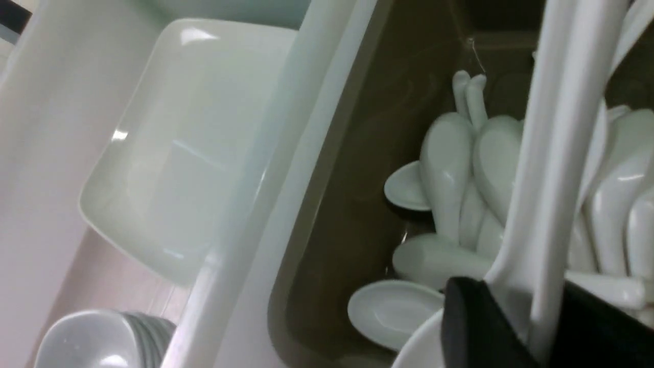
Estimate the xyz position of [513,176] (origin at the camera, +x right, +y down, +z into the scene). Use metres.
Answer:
(0.097, -0.009, 0.254)

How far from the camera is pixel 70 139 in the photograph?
1.712 ft

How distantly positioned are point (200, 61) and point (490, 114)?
11.27 inches

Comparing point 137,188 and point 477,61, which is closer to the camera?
point 477,61

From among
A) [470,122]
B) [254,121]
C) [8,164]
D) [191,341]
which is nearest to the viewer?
[191,341]

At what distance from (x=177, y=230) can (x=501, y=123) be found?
0.276 meters

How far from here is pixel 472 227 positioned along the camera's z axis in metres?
0.262

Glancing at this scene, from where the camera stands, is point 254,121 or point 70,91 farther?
point 70,91

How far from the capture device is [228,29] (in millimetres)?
435

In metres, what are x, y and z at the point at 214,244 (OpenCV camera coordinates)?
(-0.063, 0.027, 0.238)

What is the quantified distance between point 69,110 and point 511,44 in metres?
0.458

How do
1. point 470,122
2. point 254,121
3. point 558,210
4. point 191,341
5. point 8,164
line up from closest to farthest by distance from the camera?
point 558,210 < point 191,341 < point 470,122 < point 254,121 < point 8,164

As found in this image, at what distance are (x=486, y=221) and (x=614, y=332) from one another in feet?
0.597

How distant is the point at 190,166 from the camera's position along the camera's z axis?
0.423 metres

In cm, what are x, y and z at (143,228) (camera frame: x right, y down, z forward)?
(-17.6, 3.3, 42.5)

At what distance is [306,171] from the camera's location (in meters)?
0.259

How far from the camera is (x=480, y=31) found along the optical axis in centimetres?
34.1

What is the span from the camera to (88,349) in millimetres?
359

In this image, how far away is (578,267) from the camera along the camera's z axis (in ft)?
0.769

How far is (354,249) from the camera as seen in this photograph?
0.303 meters

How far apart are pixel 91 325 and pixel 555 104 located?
0.362 metres

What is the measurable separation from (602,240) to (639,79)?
11.1 cm

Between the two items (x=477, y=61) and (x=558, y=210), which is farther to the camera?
(x=477, y=61)
